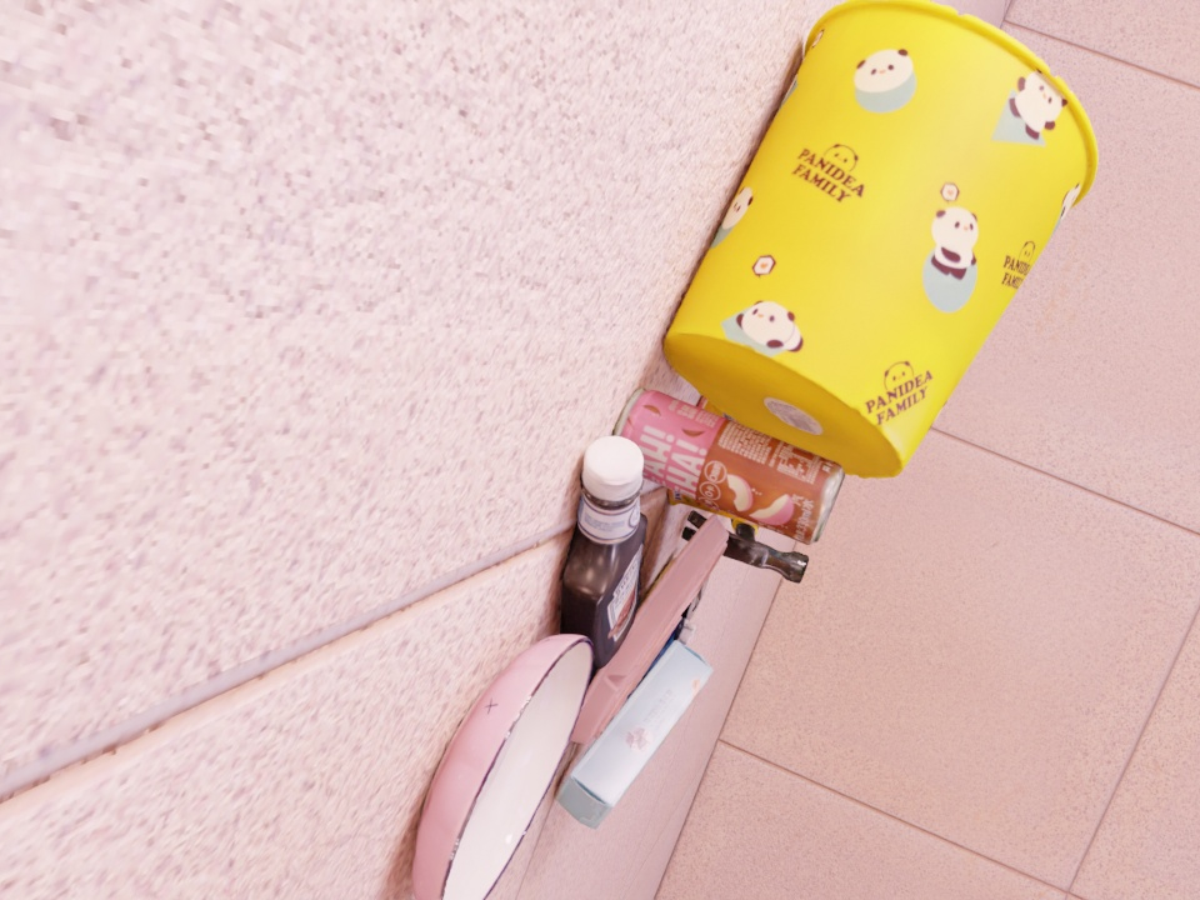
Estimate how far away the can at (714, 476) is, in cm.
75.2
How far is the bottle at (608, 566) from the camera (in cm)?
75.3
